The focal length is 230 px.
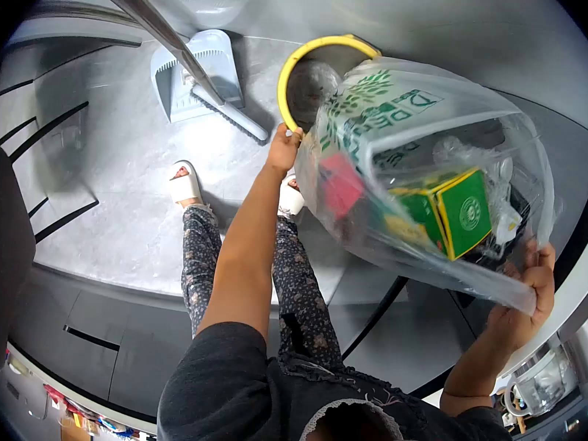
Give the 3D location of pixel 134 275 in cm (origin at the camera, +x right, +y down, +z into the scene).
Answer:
(-92.7, 30.7, 103.9)

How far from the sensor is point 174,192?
2.457ft

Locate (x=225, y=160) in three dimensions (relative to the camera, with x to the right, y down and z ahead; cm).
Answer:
(-24.2, -21.7, 75.9)

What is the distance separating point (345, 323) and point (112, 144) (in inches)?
48.97

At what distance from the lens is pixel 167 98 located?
58.4 cm

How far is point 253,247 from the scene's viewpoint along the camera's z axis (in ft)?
0.986

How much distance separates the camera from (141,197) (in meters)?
0.802

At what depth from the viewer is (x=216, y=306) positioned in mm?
231

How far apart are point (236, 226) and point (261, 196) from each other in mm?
63

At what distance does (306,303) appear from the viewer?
54.1 cm

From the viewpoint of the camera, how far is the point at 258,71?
0.603 m

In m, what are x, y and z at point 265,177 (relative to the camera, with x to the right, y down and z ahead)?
(-0.048, -0.074, 0.378)

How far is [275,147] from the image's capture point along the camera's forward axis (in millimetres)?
415

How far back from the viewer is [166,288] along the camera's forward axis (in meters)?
1.067
